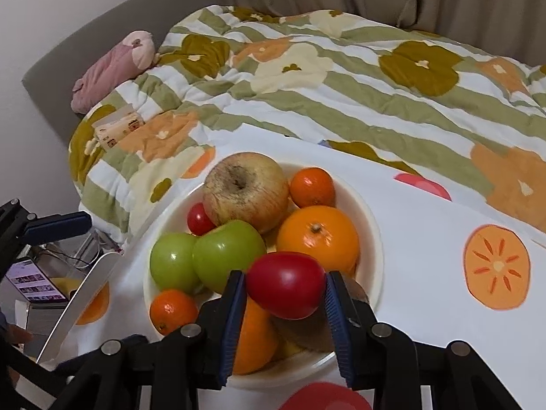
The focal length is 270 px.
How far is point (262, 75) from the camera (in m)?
0.781
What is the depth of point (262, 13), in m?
1.167
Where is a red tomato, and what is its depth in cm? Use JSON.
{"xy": [285, 281], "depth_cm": 10.6}
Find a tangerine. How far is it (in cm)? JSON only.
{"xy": [322, 232], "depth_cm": 18.1}
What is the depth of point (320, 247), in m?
0.178
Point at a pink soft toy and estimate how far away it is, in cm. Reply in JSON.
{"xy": [134, 55], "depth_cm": 73.1}
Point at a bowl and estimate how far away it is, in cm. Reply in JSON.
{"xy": [303, 364], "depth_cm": 15.4}
